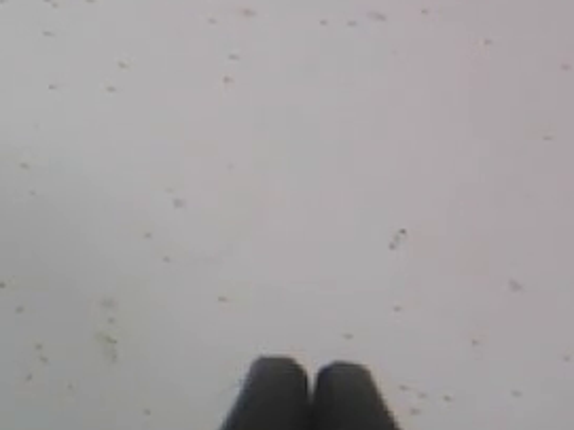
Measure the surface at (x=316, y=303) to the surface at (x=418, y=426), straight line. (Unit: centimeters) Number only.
4.8
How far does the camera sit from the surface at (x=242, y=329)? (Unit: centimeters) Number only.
32.7
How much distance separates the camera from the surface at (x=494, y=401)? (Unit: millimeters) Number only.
317
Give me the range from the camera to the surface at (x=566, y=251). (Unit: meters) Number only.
0.321
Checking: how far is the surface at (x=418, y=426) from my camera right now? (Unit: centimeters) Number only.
31.8
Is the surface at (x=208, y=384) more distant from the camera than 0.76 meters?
No.
